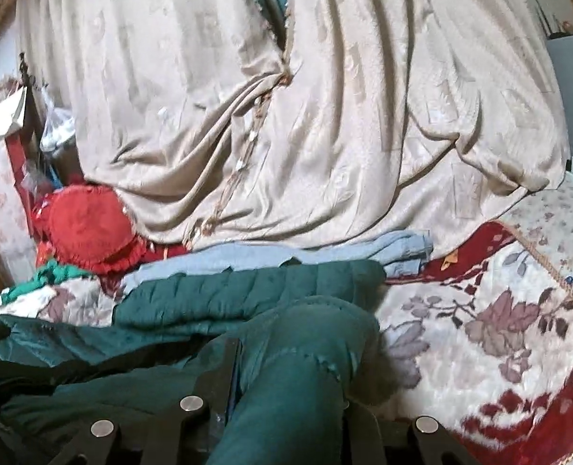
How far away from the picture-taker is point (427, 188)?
604 millimetres

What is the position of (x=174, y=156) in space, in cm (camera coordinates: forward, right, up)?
(85.2, -34.3, 24.8)

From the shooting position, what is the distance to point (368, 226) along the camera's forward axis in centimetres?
66.2

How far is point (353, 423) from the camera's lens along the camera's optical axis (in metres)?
0.069

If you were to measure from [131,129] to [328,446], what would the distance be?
1.234 m

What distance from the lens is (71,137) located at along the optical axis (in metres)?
1.077

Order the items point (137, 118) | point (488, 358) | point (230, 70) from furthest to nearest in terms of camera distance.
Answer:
point (137, 118) > point (230, 70) > point (488, 358)

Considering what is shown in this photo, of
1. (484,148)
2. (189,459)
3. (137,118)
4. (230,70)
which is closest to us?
(189,459)

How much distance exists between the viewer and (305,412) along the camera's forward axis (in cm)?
6.7

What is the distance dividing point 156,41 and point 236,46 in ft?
1.173

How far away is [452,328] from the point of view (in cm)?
35.1

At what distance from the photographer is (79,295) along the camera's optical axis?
0.665 metres

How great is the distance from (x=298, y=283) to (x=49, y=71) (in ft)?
5.473

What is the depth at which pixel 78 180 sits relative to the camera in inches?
37.77

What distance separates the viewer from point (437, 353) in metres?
0.310

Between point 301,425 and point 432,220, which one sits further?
point 432,220

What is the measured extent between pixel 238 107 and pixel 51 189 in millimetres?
1001

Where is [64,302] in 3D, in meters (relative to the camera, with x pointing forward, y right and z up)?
(0.619, -0.609, -0.175)

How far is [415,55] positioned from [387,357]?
745mm

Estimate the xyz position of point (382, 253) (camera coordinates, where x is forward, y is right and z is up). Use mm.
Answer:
(582, 199, -39)

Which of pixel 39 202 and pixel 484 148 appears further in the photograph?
pixel 39 202

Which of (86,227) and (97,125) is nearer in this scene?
(86,227)

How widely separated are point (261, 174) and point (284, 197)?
0.299ft
